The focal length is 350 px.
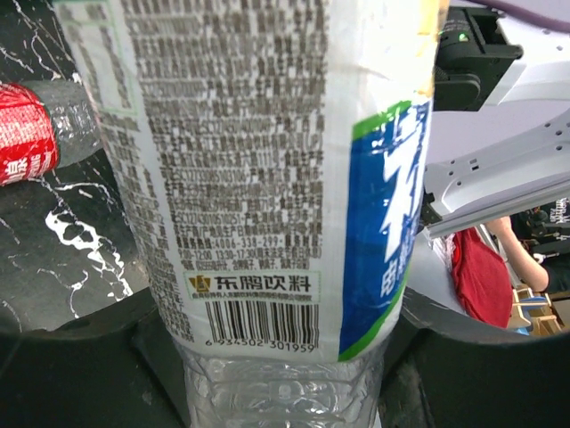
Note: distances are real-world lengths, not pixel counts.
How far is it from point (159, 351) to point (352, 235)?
54 millimetres

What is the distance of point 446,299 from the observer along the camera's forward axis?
0.81 m

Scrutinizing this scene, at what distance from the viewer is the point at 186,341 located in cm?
7.7

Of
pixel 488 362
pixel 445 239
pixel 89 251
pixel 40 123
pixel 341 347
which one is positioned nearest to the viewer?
pixel 488 362

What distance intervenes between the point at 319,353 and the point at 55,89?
0.859ft

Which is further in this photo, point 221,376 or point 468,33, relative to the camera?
point 468,33

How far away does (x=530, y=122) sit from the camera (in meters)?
0.64

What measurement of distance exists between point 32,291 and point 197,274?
9.39 inches

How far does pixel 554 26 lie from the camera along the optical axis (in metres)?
0.29

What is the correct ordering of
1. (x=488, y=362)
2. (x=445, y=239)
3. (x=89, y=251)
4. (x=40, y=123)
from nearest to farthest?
(x=488, y=362), (x=40, y=123), (x=89, y=251), (x=445, y=239)

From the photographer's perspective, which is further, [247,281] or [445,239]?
[445,239]

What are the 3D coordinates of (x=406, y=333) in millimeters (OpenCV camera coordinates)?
(26, 25, 76)

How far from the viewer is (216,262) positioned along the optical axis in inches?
2.54

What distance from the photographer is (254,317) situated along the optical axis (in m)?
0.07

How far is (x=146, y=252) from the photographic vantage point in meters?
0.07

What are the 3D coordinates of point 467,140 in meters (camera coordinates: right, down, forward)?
(0.376, -0.160, 0.717)

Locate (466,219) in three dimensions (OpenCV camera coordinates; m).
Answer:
(0.432, 0.006, 0.828)

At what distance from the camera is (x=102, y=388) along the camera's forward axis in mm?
60

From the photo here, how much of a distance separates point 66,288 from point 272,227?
25.7 cm

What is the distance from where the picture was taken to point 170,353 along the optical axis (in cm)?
8.7

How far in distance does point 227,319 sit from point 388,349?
41mm

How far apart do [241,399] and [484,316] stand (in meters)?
1.00

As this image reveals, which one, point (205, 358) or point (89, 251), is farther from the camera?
point (89, 251)
